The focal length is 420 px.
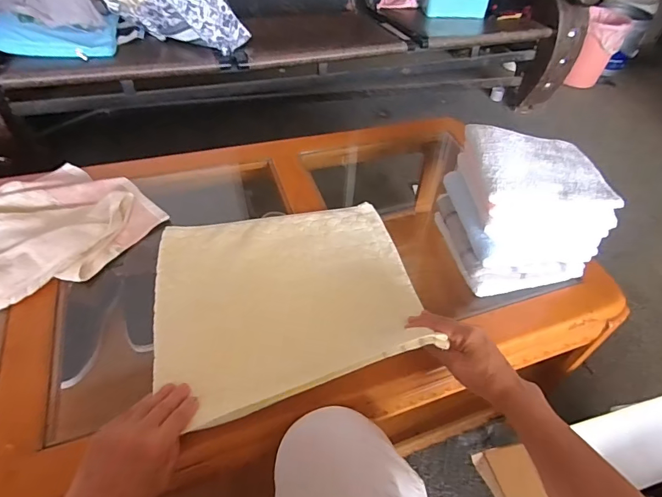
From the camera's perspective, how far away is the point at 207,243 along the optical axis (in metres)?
0.65

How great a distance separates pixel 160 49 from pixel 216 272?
0.94 meters

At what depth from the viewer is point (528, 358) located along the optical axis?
594 millimetres

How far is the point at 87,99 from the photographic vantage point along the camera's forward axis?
1.19 m

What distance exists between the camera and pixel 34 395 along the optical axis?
1.626 ft

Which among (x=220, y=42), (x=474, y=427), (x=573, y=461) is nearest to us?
(x=573, y=461)

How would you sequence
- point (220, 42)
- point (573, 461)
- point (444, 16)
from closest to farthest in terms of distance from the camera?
point (573, 461) → point (220, 42) → point (444, 16)

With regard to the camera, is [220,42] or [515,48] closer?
[220,42]

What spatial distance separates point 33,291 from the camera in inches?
23.52

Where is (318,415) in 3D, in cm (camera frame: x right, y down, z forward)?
(-1.1, 17.1, 42.5)

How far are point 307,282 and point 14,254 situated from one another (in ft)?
1.31

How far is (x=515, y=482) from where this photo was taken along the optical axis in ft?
1.76

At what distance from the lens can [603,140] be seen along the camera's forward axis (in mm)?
1438

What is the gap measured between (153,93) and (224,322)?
914mm

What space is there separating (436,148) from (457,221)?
0.46 m

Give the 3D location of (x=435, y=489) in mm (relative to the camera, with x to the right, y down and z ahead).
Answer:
(196, 450, 758)

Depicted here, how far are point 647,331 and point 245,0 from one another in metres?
1.65

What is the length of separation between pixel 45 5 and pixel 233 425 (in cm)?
123.4

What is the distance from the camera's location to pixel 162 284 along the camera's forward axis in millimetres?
596

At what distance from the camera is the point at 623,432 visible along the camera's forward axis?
638 millimetres

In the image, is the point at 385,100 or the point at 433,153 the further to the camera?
the point at 385,100

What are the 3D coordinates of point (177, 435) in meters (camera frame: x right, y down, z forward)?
(-0.154, 0.189, 0.431)

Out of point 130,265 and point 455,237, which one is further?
point 130,265
